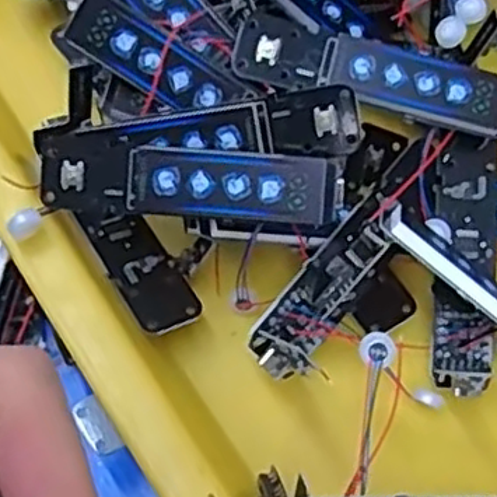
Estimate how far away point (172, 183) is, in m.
0.213
